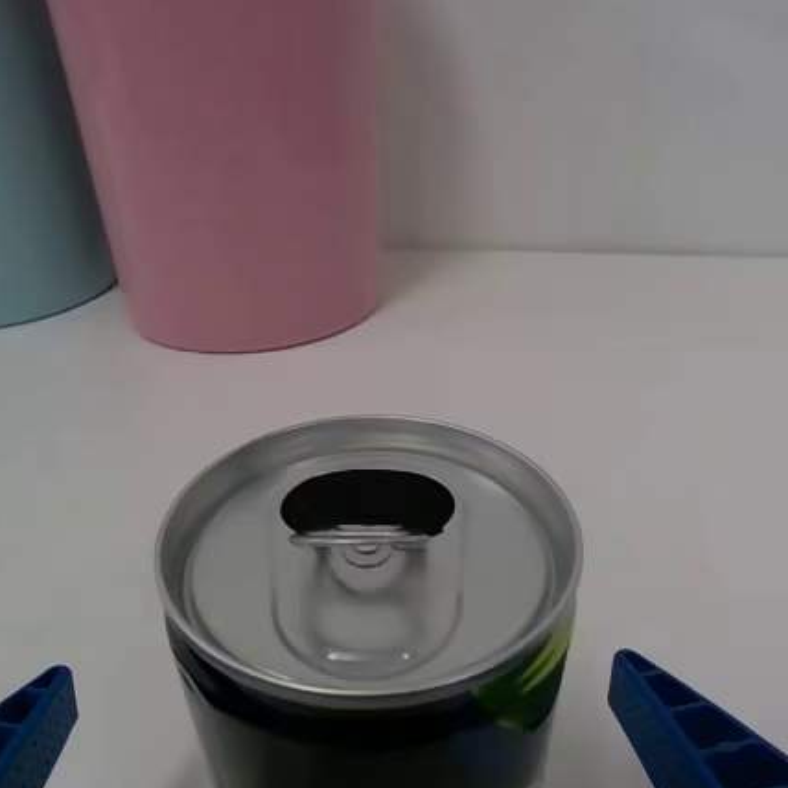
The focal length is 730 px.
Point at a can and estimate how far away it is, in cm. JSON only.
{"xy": [372, 672], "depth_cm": 7.3}
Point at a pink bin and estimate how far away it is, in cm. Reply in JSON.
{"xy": [225, 83], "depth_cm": 30.2}
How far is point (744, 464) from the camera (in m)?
0.270
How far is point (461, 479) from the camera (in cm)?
10.1
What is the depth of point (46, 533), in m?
0.260
